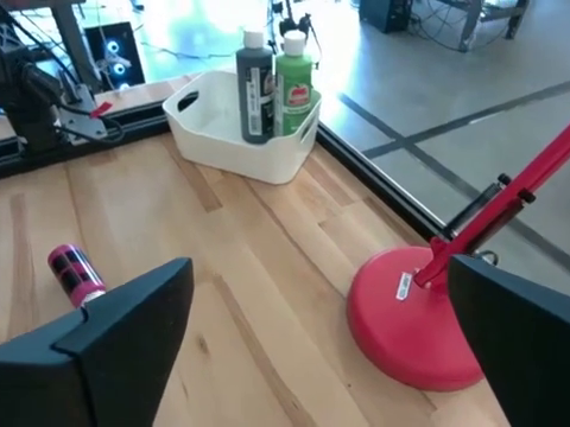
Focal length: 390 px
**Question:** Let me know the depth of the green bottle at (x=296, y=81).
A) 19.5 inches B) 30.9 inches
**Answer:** A) 19.5 inches

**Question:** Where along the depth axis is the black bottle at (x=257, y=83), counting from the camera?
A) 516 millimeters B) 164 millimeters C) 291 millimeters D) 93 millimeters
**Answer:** A) 516 millimeters

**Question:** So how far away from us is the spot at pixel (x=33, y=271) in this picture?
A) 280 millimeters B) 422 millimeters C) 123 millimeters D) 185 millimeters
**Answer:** B) 422 millimeters

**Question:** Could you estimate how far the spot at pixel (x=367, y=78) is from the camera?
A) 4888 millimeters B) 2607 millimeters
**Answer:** B) 2607 millimeters

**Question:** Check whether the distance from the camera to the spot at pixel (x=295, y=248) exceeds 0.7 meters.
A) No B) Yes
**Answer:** A) No

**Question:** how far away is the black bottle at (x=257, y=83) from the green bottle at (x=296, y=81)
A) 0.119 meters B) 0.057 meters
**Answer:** B) 0.057 meters

